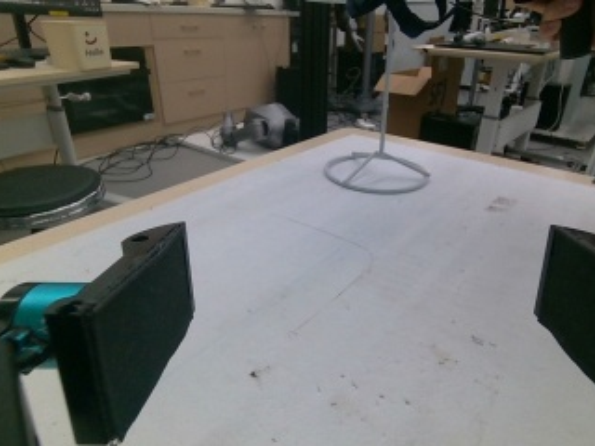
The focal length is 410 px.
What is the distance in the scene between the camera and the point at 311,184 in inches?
19.61

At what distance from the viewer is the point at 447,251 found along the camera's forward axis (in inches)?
14.17

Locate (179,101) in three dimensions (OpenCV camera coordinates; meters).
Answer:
(-0.802, -0.834, 2.813)

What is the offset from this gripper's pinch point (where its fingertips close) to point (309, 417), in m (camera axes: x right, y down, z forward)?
(-0.010, 0.096, 0.102)

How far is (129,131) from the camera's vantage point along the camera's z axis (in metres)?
2.658

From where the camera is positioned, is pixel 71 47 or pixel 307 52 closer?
pixel 71 47

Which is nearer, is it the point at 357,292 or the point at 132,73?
the point at 357,292

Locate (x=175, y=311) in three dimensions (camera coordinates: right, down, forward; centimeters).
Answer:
(-2.5, 1.8, 8.4)

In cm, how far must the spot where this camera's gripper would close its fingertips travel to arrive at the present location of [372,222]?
30.5

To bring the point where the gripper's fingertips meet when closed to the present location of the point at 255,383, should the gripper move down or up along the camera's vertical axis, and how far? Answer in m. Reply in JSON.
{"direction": "down", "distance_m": 0.086}

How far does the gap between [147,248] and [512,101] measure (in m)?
3.087

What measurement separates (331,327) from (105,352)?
0.742 feet

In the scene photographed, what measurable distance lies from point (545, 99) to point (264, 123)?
1.958 metres

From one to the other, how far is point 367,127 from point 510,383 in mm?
2940

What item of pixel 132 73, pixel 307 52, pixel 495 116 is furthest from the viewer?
pixel 132 73

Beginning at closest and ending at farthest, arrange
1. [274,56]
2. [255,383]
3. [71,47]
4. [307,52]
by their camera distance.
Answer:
[255,383], [71,47], [307,52], [274,56]

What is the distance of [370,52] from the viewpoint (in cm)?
335.8

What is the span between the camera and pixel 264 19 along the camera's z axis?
3100 millimetres

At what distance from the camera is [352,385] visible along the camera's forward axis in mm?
232

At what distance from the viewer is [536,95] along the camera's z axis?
245.6cm

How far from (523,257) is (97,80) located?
2653 millimetres

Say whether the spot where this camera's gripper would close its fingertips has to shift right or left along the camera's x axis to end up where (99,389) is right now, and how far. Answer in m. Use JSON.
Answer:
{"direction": "left", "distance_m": 0.046}

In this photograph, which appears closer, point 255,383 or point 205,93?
point 255,383

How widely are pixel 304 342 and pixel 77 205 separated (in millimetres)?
956

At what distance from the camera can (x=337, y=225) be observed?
40.4 centimetres

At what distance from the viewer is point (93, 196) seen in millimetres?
1079

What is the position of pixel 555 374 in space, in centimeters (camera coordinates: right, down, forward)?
(15.7, 9.2, 23.4)
